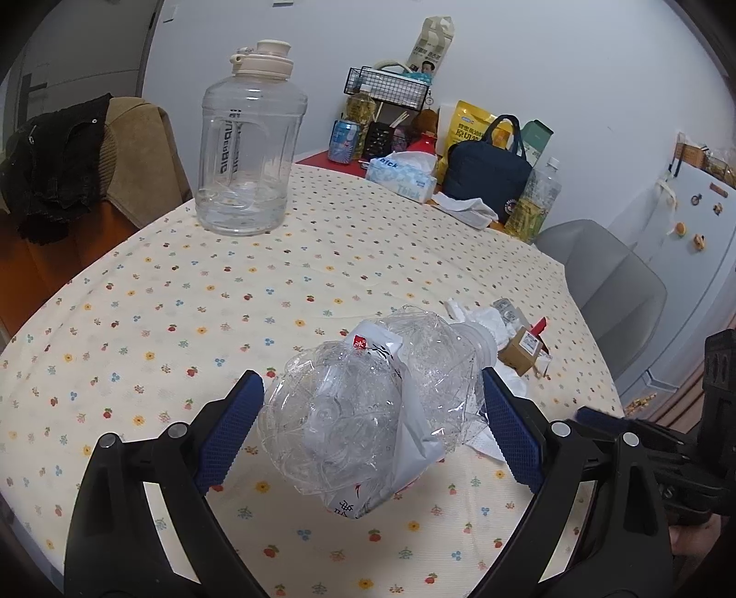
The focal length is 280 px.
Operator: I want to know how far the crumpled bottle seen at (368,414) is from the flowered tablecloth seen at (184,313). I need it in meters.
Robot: roughly 0.178 meters
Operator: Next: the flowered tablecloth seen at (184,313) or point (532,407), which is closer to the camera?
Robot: Pretty sure it's point (532,407).
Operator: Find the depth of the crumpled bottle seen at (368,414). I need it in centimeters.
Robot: Somewhere near 10.0 centimeters.
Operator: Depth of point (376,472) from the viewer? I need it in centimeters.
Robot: Depth: 8.9 centimeters.
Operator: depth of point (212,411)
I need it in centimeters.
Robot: It's roughly 7.7 centimeters from the lens.
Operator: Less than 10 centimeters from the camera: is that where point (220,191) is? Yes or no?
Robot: no
